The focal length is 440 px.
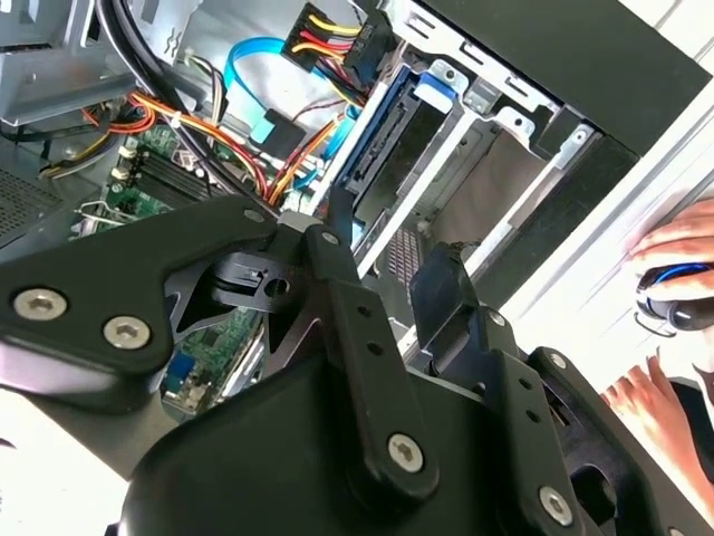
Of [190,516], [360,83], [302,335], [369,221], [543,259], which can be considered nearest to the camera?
[190,516]

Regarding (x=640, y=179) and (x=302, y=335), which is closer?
(x=302, y=335)

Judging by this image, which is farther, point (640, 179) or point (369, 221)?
point (640, 179)

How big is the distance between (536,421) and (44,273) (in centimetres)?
8.9

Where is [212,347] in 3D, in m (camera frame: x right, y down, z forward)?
(-0.147, 0.085, 0.453)

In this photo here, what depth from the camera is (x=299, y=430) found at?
0.067 metres

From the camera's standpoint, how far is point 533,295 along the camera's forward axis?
1.381ft

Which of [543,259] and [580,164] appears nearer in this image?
[580,164]

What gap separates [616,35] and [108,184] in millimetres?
378

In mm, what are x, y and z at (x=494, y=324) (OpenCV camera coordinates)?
(38, 16, 119)

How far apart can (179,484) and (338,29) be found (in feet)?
0.568

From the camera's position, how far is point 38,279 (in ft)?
0.213

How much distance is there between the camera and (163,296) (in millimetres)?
74

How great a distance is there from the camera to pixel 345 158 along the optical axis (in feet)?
0.708

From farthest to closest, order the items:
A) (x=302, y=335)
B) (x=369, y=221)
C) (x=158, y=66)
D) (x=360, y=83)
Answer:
(x=158, y=66) → (x=369, y=221) → (x=360, y=83) → (x=302, y=335)

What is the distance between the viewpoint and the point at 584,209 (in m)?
0.191

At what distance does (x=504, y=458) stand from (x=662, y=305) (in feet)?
1.282

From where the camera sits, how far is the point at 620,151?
0.179 meters

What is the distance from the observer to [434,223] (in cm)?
37.3

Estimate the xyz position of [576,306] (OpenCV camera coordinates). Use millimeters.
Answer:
(213, 39, 424)

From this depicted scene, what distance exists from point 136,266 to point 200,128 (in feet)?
0.680

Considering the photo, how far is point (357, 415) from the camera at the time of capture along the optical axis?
66 mm
